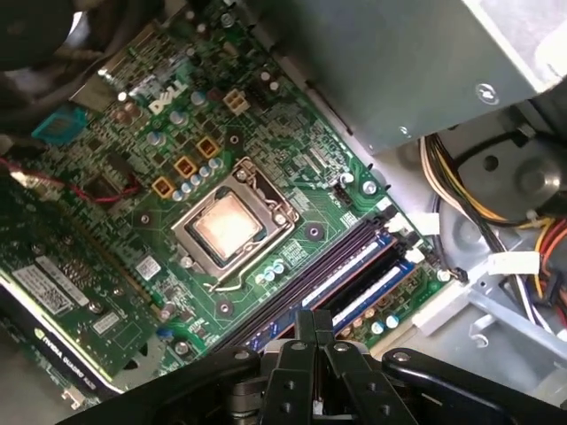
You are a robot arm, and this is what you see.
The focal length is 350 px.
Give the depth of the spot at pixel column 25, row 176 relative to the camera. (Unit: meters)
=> roughly 0.216 m
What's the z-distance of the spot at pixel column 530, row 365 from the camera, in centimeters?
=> roughly 24.2 cm
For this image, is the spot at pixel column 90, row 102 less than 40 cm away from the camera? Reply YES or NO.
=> YES
